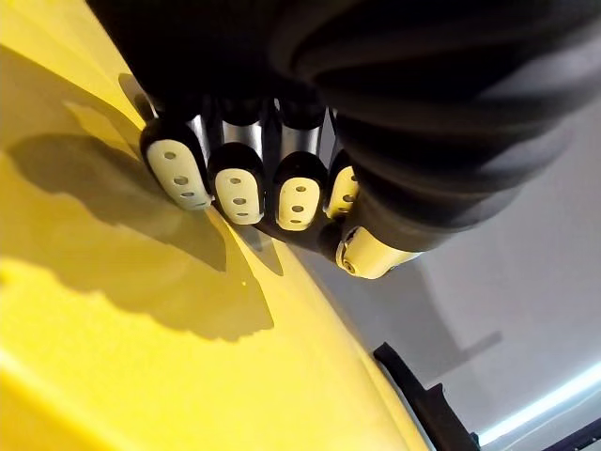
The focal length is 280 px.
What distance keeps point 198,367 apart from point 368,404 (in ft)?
0.537

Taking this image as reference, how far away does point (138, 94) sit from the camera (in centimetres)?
14.0

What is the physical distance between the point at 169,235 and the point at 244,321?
0.041 m

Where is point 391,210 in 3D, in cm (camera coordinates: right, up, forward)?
(2.3, 0.6, 7.6)

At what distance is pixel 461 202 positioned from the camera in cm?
6.6

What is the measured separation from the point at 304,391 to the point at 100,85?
0.528 ft

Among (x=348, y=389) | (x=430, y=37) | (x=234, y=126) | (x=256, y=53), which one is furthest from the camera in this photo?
(x=348, y=389)

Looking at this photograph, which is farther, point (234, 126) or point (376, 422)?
point (376, 422)

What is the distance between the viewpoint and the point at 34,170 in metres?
0.068

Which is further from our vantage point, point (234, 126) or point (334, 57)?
point (234, 126)

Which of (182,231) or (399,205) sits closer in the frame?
(399,205)

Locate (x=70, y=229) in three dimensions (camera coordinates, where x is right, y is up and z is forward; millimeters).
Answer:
(-55, 1, 66)

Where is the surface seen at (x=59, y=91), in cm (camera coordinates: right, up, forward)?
(-8.5, 4.9, 9.8)

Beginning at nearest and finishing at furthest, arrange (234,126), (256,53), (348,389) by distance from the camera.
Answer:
(256,53) → (234,126) → (348,389)

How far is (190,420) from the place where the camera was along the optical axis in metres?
0.060

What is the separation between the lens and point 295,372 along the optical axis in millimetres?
121

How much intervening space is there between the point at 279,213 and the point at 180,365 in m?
0.067

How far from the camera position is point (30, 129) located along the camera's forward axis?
0.076 meters

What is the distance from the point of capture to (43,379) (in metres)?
0.040

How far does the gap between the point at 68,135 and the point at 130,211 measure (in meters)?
0.030

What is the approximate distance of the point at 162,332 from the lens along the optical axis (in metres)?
0.069

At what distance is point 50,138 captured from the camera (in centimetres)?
8.0

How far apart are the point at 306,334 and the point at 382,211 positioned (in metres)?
0.111
